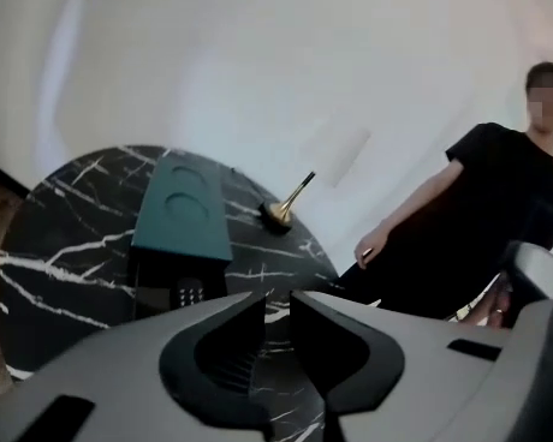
Q1. Where along the depth axis is the teal container at <179, 209>, counting from the camera?
A) 14 cm B) 60 cm C) 29 cm
A1. C

Q2. Along the viewing direction, how far away is pixel <168, 75>?
A) 40 cm B) 126 cm C) 71 cm
A2. A

Q3. Please determine how far apart the teal container at <179, 209> and pixel <168, 75> are.
A) 21 cm B) 31 cm C) 47 cm
A3. C

